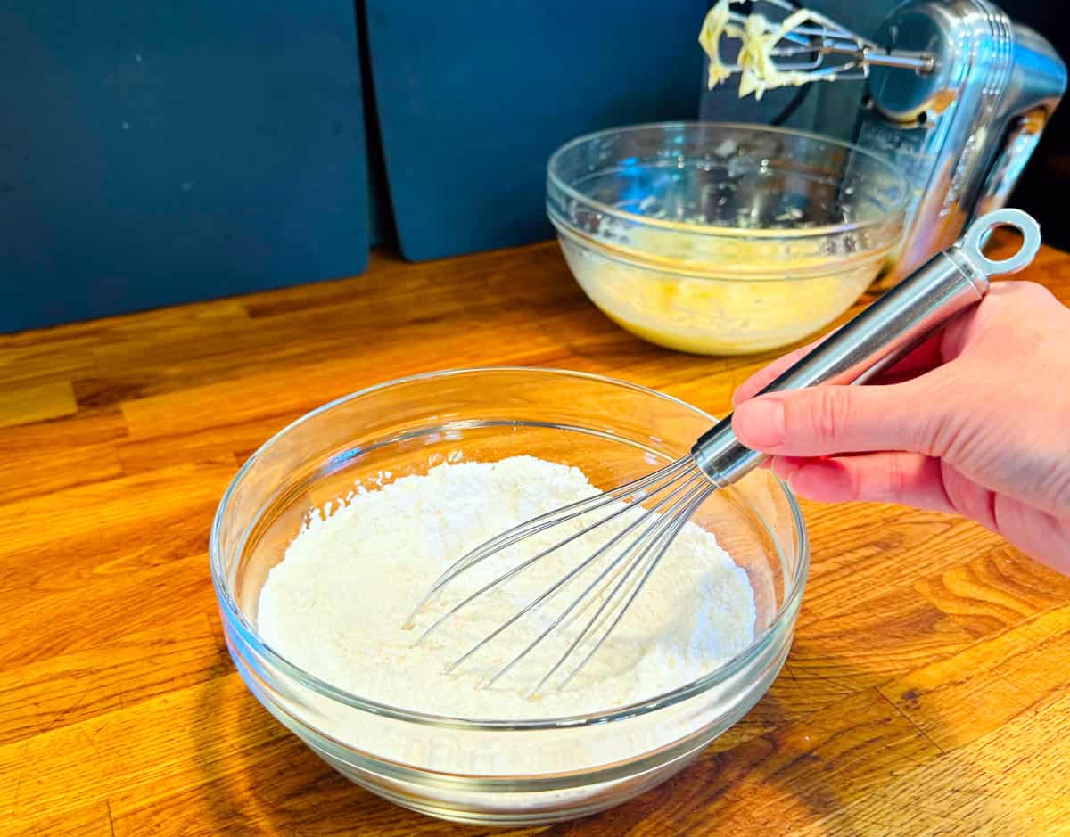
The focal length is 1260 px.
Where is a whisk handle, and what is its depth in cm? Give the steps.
Position in the image: (884, 331)
Edges: (701, 465), (1032, 218)
Span in pixels = sqrt((1032 - 701)^2 + (465 - 218)^2) = 413 px
Physical span ≈ 12.8 cm
Distance from the camera = focal length * physical span / span in pixels = 1260 * 12.8 / 413 = 39.1 cm
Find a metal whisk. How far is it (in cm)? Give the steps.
Position in the image: (719, 457)
Edges: (449, 667), (1032, 222)
Span in pixels = sqrt((1032 - 449)^2 + (667 - 222)^2) = 733 px
Physical span ≈ 24.1 cm
Distance from the camera = focal length * physical span / span in pixels = 1260 * 24.1 / 733 = 41.4 cm
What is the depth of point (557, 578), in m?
0.46
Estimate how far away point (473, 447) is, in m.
0.54
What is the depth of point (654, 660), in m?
0.41
